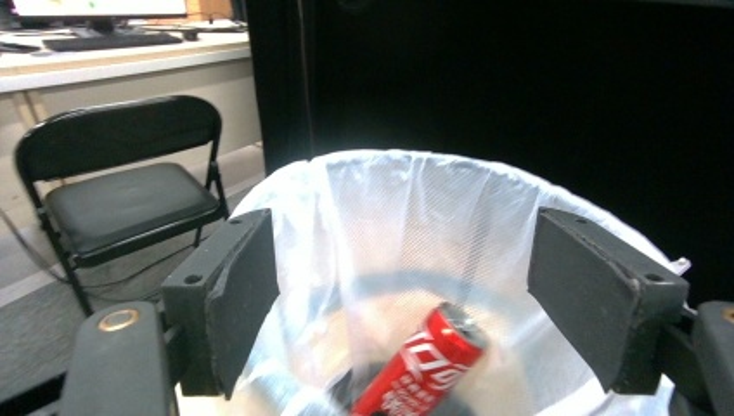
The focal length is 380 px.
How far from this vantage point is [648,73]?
1.012m

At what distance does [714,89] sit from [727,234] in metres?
0.413

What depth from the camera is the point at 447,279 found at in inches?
14.03

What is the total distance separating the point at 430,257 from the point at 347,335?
0.105m

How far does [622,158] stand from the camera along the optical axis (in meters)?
1.134

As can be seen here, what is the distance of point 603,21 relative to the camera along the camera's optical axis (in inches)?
40.33

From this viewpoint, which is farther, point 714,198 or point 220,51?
point 220,51

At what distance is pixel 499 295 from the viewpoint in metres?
0.325

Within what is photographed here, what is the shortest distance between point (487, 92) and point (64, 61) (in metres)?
1.375

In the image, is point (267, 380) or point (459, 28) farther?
point (459, 28)

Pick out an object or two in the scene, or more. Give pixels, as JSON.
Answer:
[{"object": "red drink can", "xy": [419, 364]}]

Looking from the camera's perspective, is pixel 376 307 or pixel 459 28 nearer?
pixel 376 307

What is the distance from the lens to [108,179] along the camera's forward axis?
1.176 m

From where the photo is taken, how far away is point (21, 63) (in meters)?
1.097

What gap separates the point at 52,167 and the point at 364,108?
1.132m

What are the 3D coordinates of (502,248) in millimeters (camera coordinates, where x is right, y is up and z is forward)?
(110, -33, 305)

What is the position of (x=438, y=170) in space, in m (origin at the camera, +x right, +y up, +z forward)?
(0.058, 0.031, 0.308)

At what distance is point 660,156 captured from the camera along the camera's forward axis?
1.074 m
